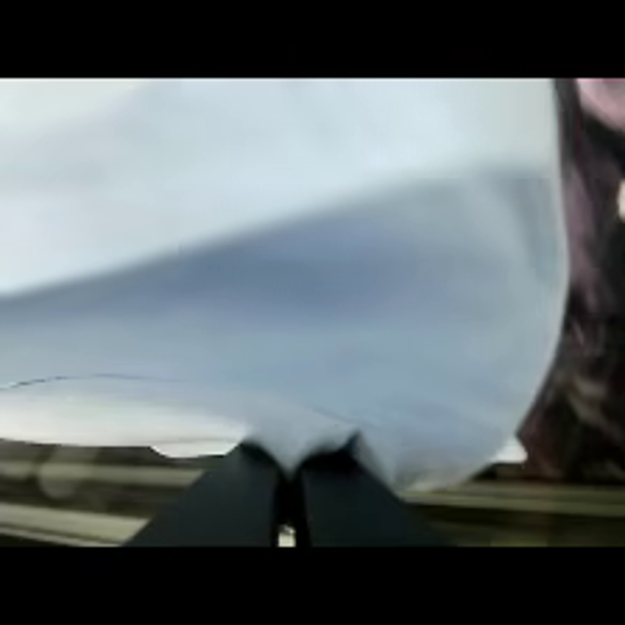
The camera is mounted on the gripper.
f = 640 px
Of the spot at pixel x=570, y=311 and the spot at pixel x=174, y=528, the lower depth value goes to the spot at pixel x=174, y=528.
As the crow flies, the spot at pixel x=514, y=467 to the spot at pixel x=570, y=311 is 0.08 meters.
The distance from the camera to the spot at pixel x=587, y=246 comes out to 0.19 meters.
Ranking the spot at pixel x=316, y=506 and the spot at pixel x=570, y=280 by depth, the farther comes out as the spot at pixel x=570, y=280.
